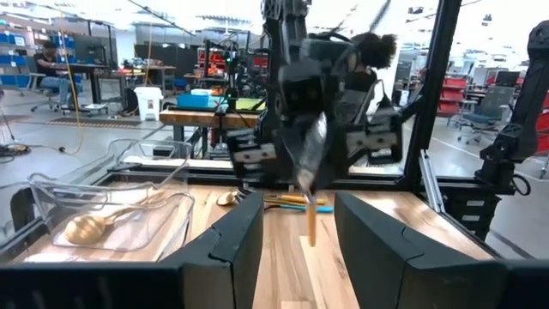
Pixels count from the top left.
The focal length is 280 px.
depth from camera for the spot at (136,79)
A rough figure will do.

477 centimeters

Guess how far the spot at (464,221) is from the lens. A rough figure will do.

72 centimeters

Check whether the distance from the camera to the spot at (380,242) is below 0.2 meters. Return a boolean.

true

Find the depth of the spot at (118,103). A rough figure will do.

485 centimeters

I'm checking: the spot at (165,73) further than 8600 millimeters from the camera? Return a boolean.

false

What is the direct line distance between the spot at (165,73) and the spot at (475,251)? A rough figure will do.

512 centimeters

